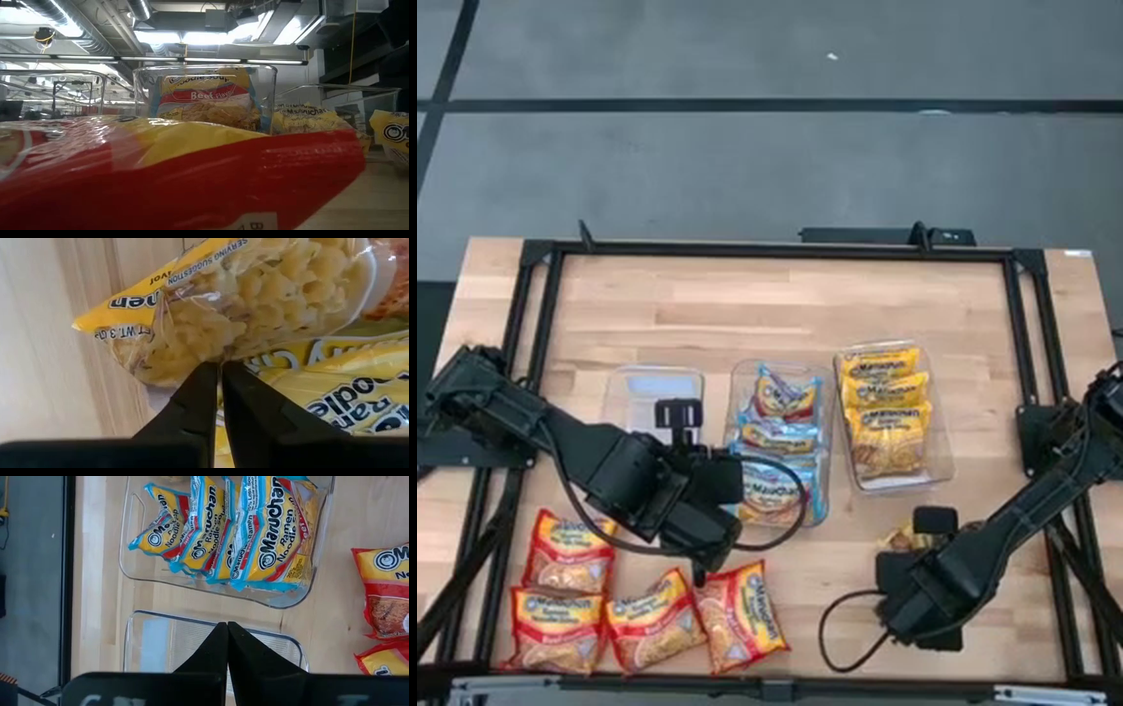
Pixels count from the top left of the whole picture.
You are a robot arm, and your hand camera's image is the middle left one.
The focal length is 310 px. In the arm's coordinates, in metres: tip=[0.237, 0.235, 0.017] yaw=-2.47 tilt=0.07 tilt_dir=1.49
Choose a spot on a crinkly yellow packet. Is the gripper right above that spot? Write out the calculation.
Crinkly yellow packet: pixel (287, 280)
Spot straight below the gripper: (218, 343)
Offset right in the image ≈ 0.019 m
Offset up in the image ≈ 0.036 m
Image right, in the arm's axes = (cos(yaw), sin(yaw)) = (cos(-2.47), sin(-2.47)) = (-0.783, -0.622)
Image up, in the arm's axes = (-sin(yaw), cos(yaw)) = (0.622, -0.783)
Move = offset right * image right + offset up * image up = 0.019 * (-0.783, -0.622) + 0.036 * (0.622, -0.783) = (0.008, -0.040) m
Goal = tip + move = (0.237, 0.235) + (0.008, -0.040) = (0.245, 0.195) m
Length of the move = sqrt(0.008^2 + (-0.040)^2) = 0.041 m
Lined up (within 0.02 m)? 0.041 >= 0.02, so no
